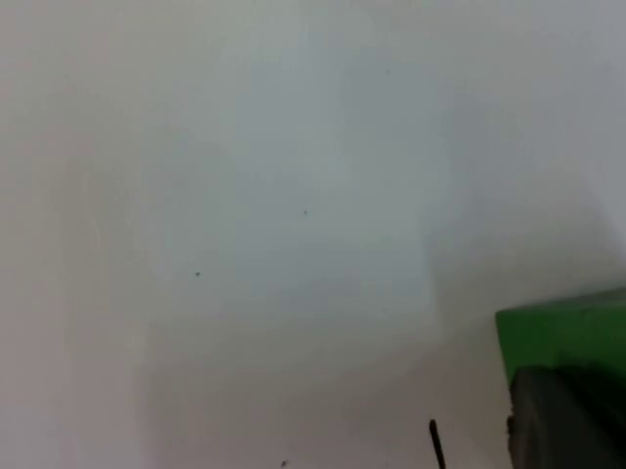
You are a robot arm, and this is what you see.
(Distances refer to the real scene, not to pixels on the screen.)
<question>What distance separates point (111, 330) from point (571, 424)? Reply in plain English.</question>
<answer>I'd say 9 centimeters.</answer>
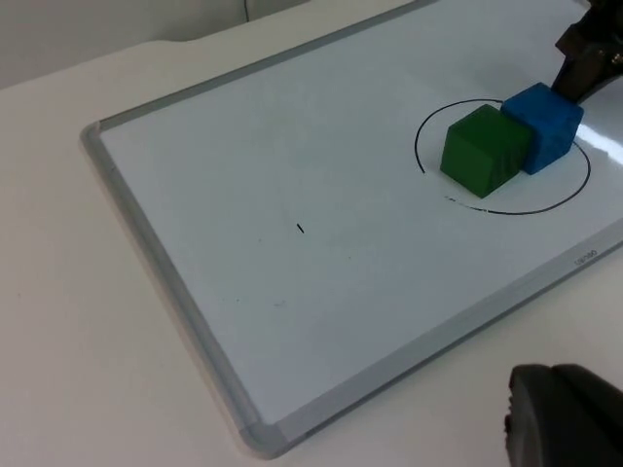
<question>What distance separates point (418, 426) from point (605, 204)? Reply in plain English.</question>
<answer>I'd say 26 centimeters.</answer>
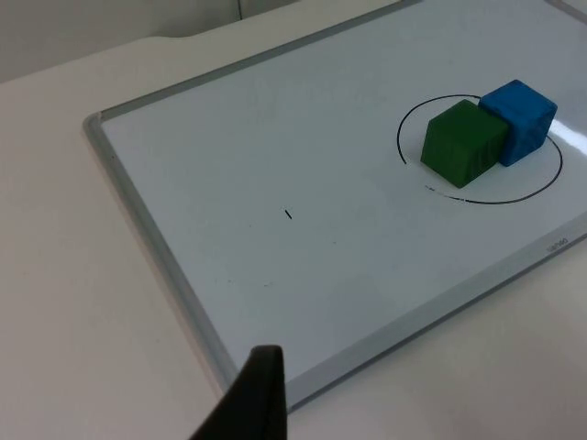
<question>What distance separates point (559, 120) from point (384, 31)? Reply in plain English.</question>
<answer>I'd say 24 centimeters.</answer>
